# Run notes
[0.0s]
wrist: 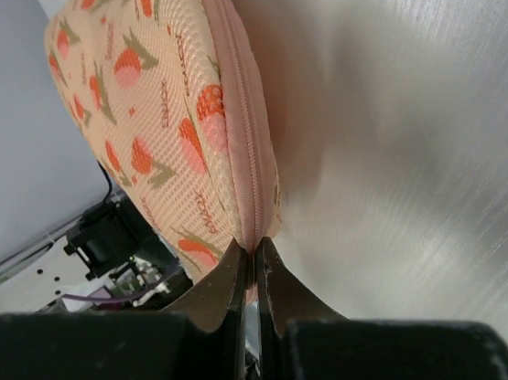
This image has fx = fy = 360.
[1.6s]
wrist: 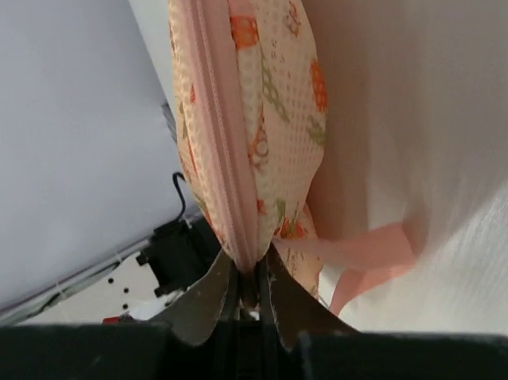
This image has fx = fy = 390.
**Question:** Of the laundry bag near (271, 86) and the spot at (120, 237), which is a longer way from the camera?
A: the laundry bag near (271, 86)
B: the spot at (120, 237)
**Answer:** B

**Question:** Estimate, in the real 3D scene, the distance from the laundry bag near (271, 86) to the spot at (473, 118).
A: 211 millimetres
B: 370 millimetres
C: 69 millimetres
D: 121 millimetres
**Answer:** C

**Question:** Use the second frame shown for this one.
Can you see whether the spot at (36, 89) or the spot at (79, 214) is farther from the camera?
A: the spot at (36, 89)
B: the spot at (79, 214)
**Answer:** B

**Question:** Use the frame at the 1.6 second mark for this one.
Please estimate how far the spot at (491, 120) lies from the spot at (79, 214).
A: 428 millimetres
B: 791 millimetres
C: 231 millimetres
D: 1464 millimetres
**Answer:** B

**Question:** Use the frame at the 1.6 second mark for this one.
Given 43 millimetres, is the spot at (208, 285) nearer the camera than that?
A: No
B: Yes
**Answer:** A

